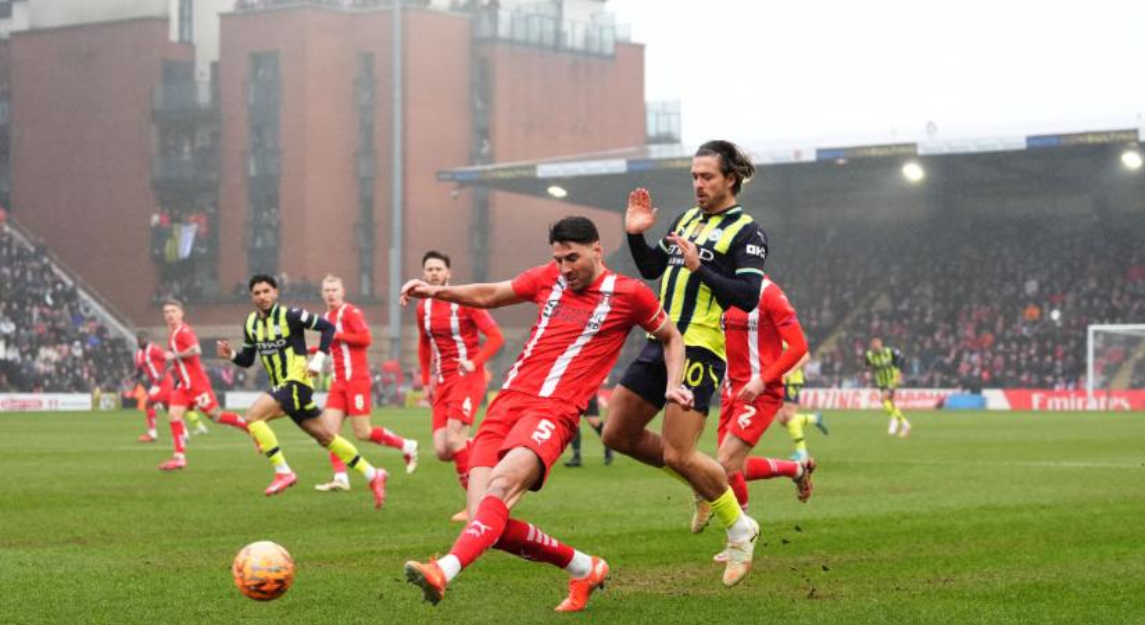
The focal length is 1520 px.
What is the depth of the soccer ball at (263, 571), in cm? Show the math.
Opposite edges: (231, 570), (295, 570)
Actual size ≈ 31.3 cm
Size in pixels = 295 - 231 = 64 px
Distance from the camera = focal length * actual size / size in pixels = 1520 * 31.3 / 64 = 743.4 cm
